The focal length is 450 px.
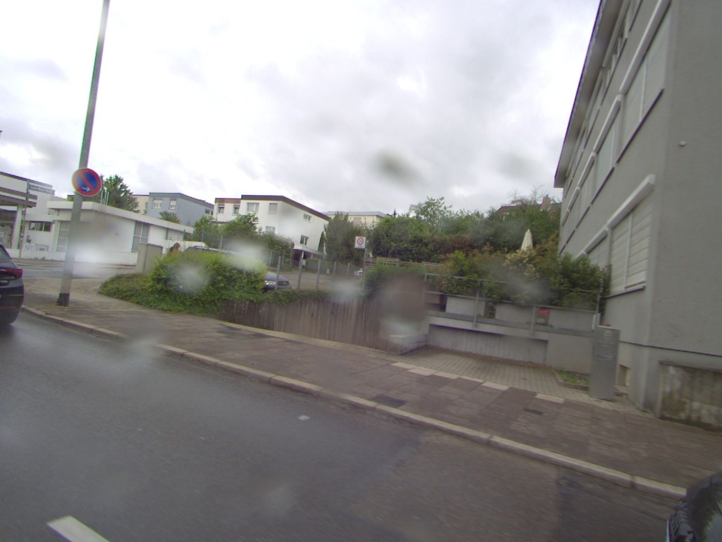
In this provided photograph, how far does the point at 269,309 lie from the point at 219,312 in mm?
1480

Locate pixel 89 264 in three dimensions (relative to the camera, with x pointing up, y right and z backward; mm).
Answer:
(331, -14998, -24693)

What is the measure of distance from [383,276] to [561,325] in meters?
11.8

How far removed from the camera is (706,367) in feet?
21.4

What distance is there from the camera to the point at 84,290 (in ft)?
42.8

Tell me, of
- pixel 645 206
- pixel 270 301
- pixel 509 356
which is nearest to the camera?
pixel 645 206

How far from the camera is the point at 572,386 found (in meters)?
8.02

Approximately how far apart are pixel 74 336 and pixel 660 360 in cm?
931

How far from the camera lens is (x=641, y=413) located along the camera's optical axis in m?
6.62

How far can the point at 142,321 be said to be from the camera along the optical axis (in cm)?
935

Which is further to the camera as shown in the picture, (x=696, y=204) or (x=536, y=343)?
(x=536, y=343)

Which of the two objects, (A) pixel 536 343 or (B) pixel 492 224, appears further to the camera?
(B) pixel 492 224

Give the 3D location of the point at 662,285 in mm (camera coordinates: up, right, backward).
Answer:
(-208, 4608, -6782)

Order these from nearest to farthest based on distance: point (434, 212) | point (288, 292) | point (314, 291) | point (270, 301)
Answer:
point (270, 301)
point (288, 292)
point (314, 291)
point (434, 212)

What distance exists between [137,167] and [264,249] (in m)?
31.5

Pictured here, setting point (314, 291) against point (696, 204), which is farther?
point (314, 291)

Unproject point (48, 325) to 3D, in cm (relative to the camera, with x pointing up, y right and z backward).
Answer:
(-88, -519, -740)

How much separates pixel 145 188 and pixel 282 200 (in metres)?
43.1

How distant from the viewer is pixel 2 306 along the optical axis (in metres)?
6.57

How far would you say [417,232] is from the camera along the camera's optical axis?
3439 centimetres

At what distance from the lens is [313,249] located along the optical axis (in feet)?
169

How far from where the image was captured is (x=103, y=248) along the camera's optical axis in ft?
104

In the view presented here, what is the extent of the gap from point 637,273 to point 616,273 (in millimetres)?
2062
